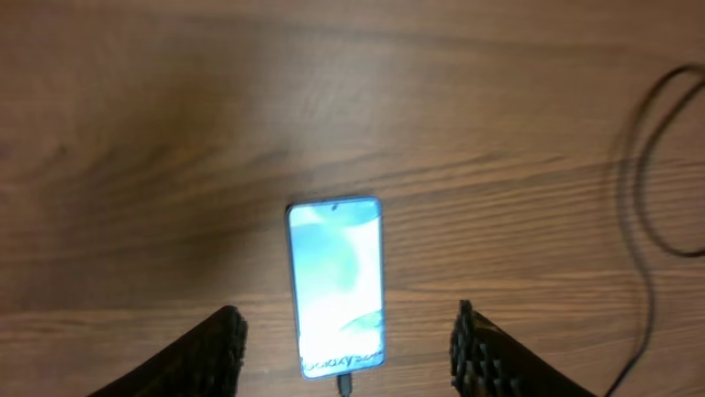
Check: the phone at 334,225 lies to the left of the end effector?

yes

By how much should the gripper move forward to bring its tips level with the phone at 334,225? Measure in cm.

Around 17.4 centimeters to go.

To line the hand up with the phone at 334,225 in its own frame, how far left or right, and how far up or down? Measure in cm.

It's 1.5 centimeters to the left and 7.1 centimeters down in the gripper's frame.

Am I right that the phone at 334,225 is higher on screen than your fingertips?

Yes.

